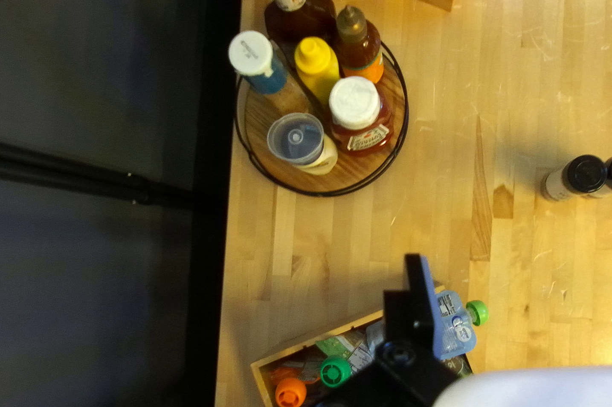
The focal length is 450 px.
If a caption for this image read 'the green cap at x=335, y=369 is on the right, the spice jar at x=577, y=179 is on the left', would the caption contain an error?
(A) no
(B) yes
B
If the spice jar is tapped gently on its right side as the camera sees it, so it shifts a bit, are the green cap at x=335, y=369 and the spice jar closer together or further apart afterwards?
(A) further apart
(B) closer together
B
